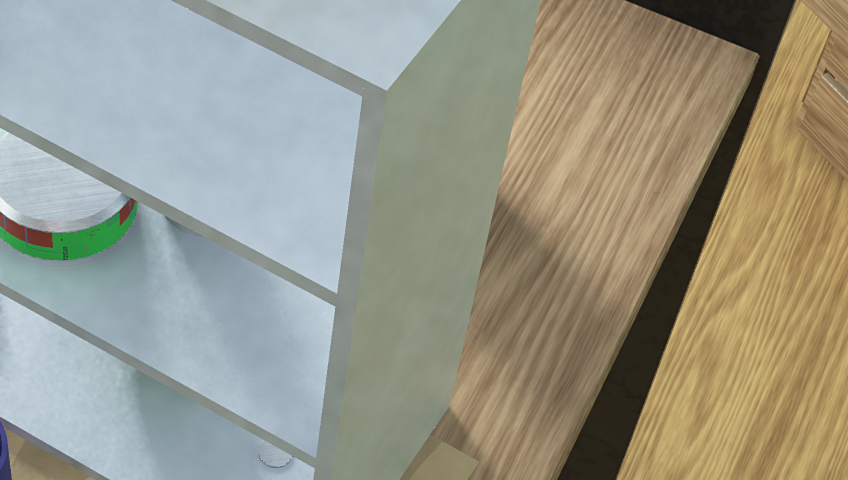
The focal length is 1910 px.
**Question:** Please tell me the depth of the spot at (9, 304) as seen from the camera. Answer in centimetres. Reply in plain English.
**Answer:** Close to 123.0 cm.

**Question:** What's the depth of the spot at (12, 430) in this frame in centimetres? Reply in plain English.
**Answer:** The camera is 118.4 cm from the spot at (12, 430).

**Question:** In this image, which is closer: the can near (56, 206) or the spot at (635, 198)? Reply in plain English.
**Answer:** It looks like the can near (56, 206) is nearer.

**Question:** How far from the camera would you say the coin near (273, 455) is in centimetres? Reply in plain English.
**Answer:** About 118.1 cm from the camera.

